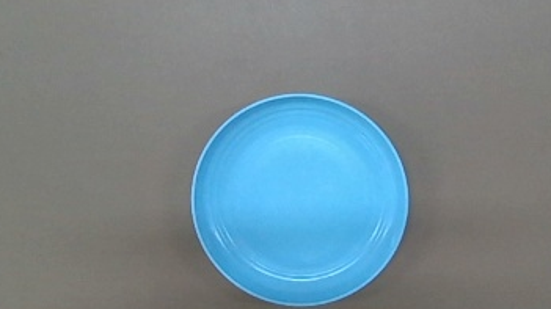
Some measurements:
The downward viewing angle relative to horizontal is 82°.
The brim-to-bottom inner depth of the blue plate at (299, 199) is 19 mm.
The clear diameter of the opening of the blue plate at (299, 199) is 186 mm.
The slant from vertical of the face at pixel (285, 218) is 88°.
